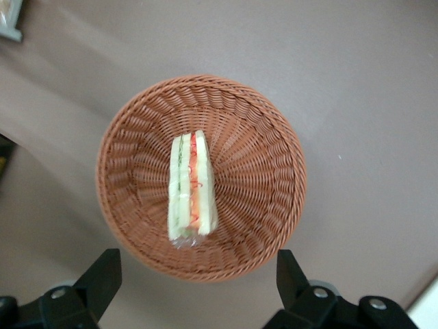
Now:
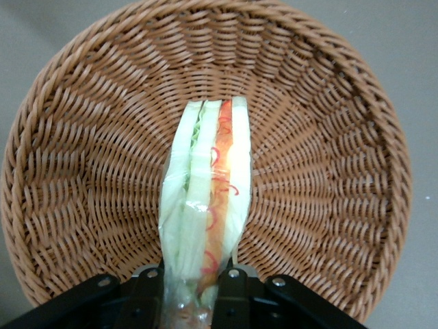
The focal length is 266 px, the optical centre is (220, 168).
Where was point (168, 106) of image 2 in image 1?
[167, 137]
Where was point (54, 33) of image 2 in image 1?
[99, 108]
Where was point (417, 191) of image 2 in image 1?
[332, 154]
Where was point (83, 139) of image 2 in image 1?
[128, 164]
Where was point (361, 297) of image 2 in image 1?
[286, 222]
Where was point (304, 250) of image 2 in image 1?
[261, 202]
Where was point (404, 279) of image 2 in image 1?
[333, 209]
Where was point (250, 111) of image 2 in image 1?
[212, 130]
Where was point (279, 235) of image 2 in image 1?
[243, 196]
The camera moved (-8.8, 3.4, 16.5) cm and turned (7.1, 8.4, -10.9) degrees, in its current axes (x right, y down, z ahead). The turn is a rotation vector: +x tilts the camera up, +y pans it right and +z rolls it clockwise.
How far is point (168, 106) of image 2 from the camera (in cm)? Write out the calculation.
Match in image 1: (167, 137)
Lens distortion: small
Without the rotation = (167, 137) rotated by (-7.1, -8.4, 10.9) degrees = (130, 156)
Shift in y = 156 − 106 = 50 px
Pixels from centre = 156 − 168 = -12 px
Depth = (focal length × move down − pixels from centre × move ahead) ÷ shift = (266 × 3.4 − (-12) × 16.5) ÷ 50 = (904.4 − (-198)) ÷ 50 = 1102.4 ÷ 50 = 22.0 cm
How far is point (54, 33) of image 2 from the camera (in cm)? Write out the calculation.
Match in image 1: (99, 108)
Lens distortion: small
Without the rotation = (99, 108) rotated by (-7.1, -8.4, 10.9) degrees = (64, 112)
Shift in y = 112 − 33 = 79 px
Pixels from centre = 112 − 168 = -56 px
Depth = (focal length × move down − pixels from centre × move ahead) ÷ shift = (266 × 3.4 − (-56) × 16.5) ÷ 79 = (904.4 − (-924)) ÷ 79 = 1828.4 ÷ 79 = 23.1 cm
